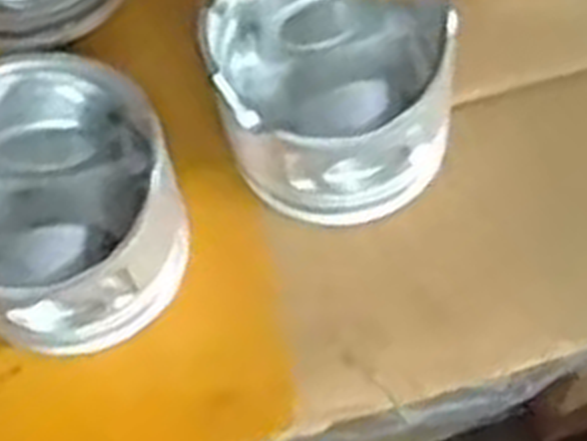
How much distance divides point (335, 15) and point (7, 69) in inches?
5.05

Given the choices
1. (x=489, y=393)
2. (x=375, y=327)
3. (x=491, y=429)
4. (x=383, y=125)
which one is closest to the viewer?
(x=383, y=125)

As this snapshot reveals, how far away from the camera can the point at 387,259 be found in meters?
0.556

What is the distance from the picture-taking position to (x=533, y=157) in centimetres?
56.9

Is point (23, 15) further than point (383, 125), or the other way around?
point (23, 15)

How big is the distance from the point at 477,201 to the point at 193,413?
0.141 m

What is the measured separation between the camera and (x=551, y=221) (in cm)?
55.8

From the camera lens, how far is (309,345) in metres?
0.546

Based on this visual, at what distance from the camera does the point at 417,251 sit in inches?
21.95

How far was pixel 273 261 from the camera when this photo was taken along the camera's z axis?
556 mm

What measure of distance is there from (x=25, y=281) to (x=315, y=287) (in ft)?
0.391

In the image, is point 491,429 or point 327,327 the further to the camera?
point 491,429

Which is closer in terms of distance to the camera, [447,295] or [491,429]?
[447,295]

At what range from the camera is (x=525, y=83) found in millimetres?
579

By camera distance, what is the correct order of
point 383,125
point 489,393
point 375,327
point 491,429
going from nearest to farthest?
1. point 383,125
2. point 375,327
3. point 489,393
4. point 491,429

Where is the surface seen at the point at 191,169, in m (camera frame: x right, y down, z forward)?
(-0.041, -0.021, 0.575)

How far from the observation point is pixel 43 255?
0.489 meters

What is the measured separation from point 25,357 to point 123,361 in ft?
0.124

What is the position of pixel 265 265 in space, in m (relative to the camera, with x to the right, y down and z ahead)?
(-0.011, 0.018, 0.555)

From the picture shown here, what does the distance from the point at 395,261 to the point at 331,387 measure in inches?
2.19

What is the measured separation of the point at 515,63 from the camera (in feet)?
1.905

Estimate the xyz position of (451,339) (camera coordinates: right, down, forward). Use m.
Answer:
(0.062, 0.046, 0.542)

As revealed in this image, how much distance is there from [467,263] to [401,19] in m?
0.101
